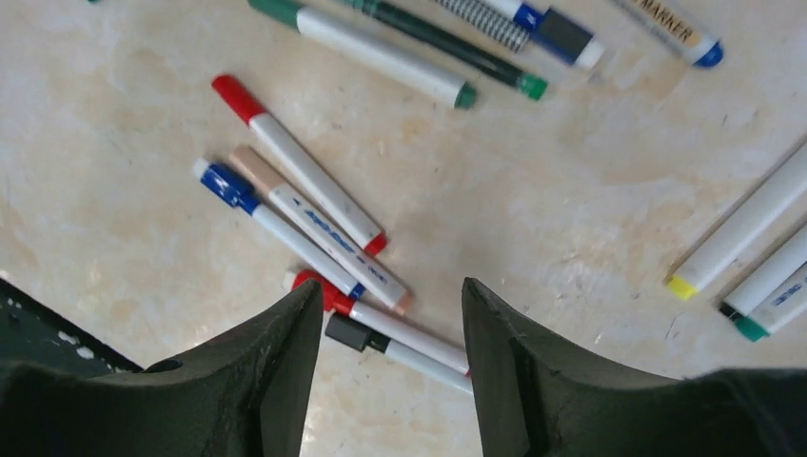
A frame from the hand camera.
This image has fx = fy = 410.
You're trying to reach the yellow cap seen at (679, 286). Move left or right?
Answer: right
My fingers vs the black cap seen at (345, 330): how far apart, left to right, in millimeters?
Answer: left 26 millimeters
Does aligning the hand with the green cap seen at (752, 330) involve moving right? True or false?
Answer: true
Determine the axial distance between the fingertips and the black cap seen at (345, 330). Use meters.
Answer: roughly 0.018 meters
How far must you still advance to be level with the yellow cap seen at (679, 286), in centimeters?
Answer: roughly 1.7 centimeters
